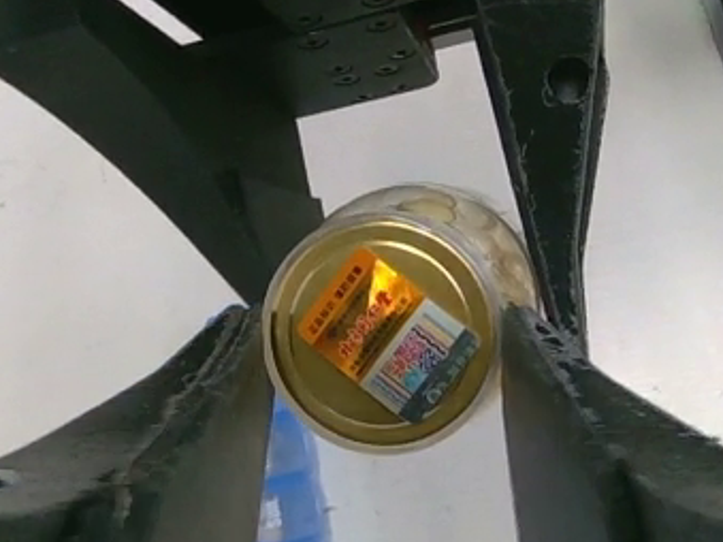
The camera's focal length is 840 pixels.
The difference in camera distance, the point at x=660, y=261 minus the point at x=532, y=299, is 225 mm.
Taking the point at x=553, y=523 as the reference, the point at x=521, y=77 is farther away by 37 mm.
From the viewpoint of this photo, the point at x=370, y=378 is 137 mm away.
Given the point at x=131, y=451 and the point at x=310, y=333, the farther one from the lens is the point at x=310, y=333.
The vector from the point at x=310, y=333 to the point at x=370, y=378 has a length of 12 mm.
